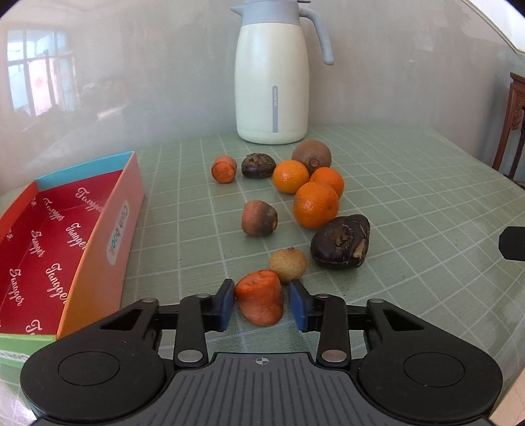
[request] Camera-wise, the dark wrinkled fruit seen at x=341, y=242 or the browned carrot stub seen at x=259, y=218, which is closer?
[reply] the dark wrinkled fruit
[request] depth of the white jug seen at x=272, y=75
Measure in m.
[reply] about 0.330 m
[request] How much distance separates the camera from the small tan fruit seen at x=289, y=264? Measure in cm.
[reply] about 16.9 cm
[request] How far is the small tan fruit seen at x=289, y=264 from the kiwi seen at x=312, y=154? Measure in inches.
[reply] about 6.4 in
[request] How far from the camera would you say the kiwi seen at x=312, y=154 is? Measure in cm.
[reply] about 28.0 cm
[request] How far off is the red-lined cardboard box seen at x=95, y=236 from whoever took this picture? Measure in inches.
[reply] about 5.4 in
